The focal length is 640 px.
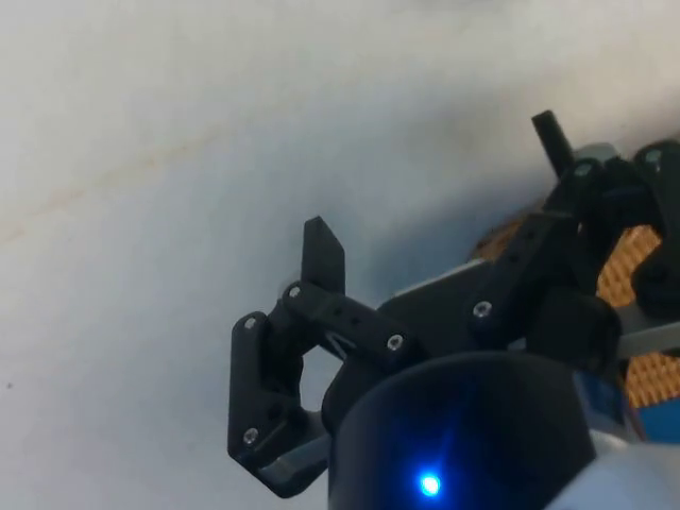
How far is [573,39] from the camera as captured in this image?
27.3cm

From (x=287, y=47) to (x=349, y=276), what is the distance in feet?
0.418

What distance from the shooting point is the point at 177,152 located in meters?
0.304

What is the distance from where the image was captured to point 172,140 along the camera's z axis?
301mm

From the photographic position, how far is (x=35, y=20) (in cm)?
26.7

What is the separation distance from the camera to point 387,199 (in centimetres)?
32.1

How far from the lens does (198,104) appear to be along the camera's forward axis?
29.0 cm

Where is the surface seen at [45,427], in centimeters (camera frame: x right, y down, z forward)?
(-19.4, 10.5, 42.6)

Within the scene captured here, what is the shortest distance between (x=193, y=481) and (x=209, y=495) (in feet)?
0.063

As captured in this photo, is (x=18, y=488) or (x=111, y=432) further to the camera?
(x=18, y=488)

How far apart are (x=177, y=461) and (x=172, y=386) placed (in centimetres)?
7.7

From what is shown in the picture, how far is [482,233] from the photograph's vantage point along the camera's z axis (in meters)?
0.333

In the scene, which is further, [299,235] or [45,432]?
[45,432]

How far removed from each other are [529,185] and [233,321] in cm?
17.8

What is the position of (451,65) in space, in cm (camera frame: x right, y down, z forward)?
(4.7, -8.7, 28.0)

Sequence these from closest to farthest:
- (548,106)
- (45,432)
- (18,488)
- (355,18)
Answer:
(355,18) < (548,106) < (45,432) < (18,488)

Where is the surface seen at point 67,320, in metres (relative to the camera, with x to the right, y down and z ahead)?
(-0.155, 0.030, 0.368)

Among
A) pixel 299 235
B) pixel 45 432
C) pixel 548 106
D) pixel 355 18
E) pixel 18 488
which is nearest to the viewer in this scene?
pixel 355 18

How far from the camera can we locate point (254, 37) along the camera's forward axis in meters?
0.272

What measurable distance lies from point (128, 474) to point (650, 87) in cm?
40.2

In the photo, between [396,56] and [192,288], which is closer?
[396,56]

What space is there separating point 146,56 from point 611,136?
21.1 centimetres

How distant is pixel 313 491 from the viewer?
0.474 metres
